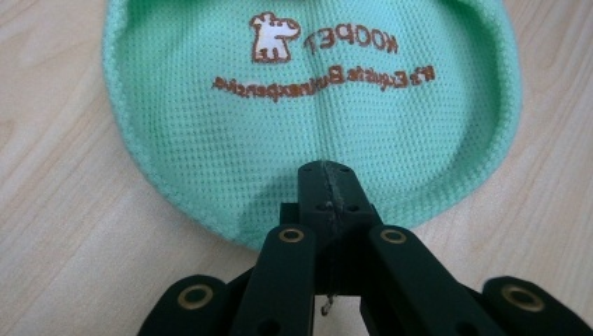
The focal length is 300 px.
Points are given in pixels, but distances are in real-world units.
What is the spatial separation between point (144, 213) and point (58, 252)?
0.03 meters

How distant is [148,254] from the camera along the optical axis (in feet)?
0.34

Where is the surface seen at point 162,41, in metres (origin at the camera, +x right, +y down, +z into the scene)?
(-0.044, -0.042, 0.100)

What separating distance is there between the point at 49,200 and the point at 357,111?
0.359ft

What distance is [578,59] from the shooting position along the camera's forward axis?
0.15 meters

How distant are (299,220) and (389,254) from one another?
23 millimetres

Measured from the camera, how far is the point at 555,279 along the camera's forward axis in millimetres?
119

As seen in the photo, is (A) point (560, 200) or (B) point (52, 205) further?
(A) point (560, 200)

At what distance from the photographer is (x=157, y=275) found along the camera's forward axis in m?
0.10

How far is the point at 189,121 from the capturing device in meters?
0.09

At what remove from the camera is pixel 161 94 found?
9.6 cm

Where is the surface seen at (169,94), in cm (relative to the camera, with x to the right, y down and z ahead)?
(-4.0, -2.3, 9.6)

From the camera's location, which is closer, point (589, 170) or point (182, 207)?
point (182, 207)

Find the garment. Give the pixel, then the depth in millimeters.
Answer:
(308, 111), 101 millimeters

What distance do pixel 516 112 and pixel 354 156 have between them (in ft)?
0.21

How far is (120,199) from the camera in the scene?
10.6cm

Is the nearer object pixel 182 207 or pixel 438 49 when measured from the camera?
pixel 182 207

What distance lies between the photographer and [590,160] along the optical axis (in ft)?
0.44
